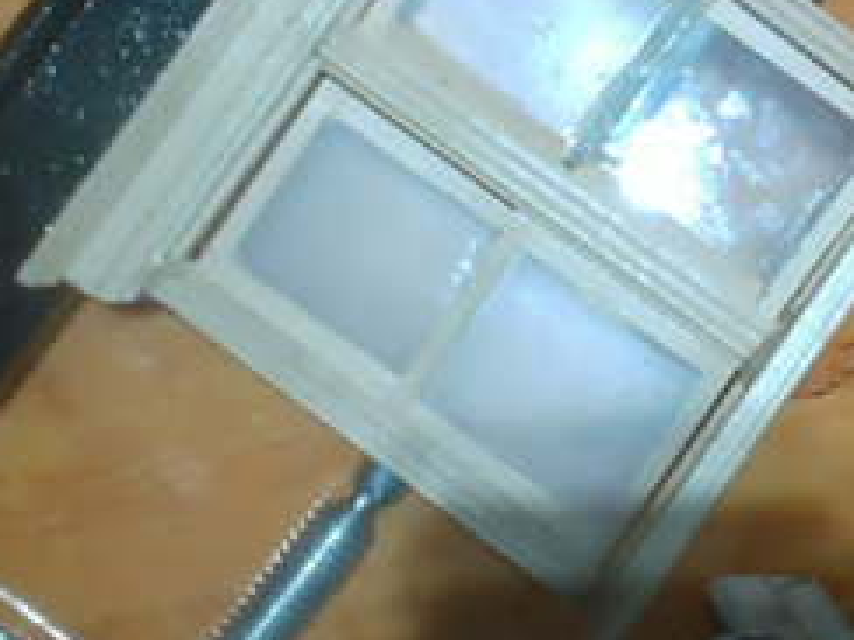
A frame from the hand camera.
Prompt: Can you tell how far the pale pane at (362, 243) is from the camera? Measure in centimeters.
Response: 35.1 cm

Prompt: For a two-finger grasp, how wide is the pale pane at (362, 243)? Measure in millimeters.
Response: 45 mm

